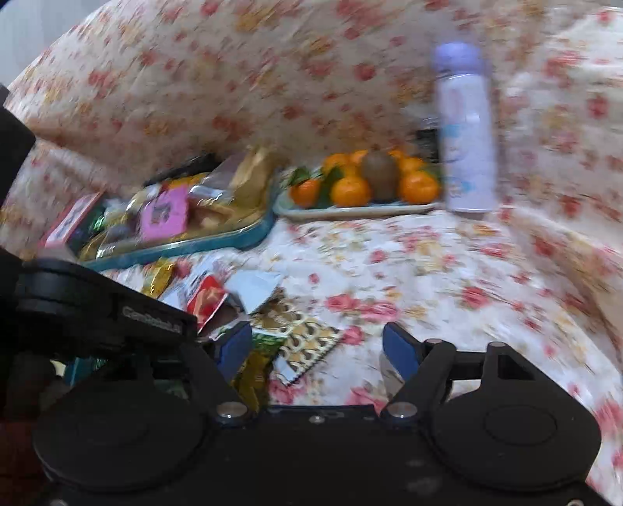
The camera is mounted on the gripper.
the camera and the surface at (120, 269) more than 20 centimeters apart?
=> Yes.
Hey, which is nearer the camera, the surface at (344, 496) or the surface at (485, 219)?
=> The surface at (344, 496).
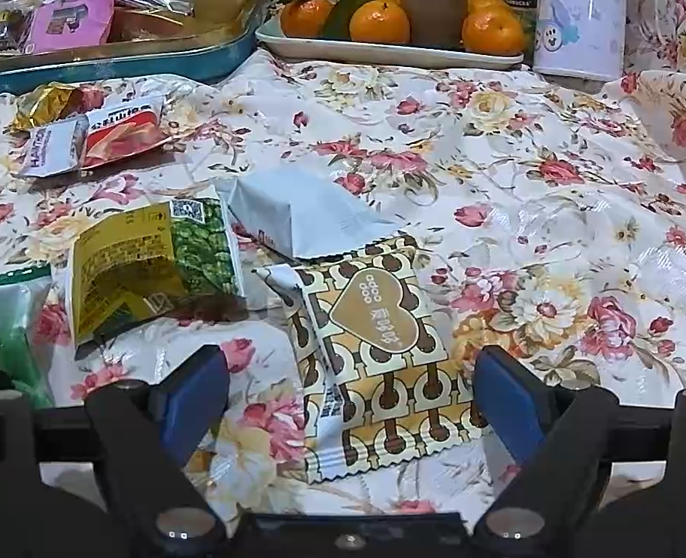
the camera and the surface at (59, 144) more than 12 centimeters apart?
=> Yes.
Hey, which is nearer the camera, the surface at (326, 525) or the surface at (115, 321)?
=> The surface at (326, 525).
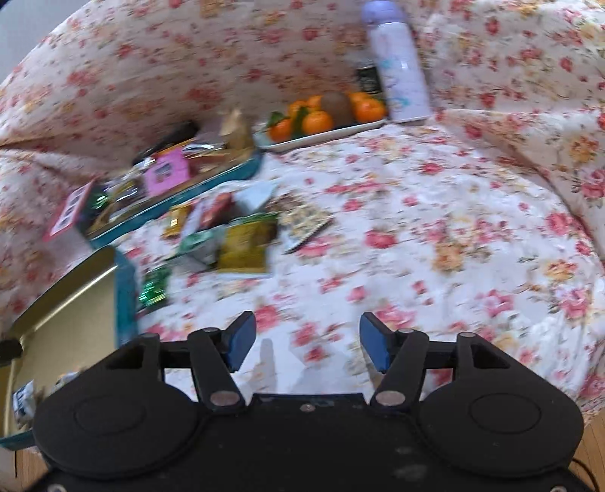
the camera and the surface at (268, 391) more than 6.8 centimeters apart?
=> Yes.
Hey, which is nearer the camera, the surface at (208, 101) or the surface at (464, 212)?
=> The surface at (464, 212).
